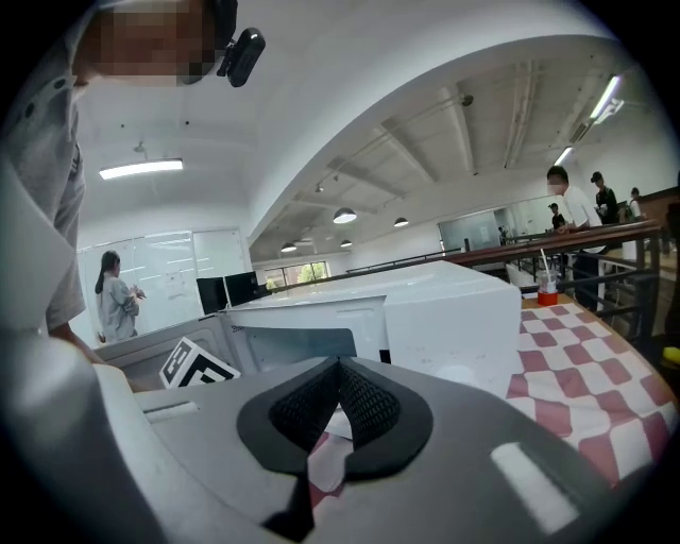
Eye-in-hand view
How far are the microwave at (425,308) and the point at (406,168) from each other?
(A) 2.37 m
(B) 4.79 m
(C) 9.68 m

(B)

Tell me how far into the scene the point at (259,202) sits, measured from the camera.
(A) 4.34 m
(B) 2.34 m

(B)

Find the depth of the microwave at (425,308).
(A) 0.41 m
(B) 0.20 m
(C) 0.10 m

(C)

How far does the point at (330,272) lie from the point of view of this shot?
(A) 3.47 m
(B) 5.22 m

(B)

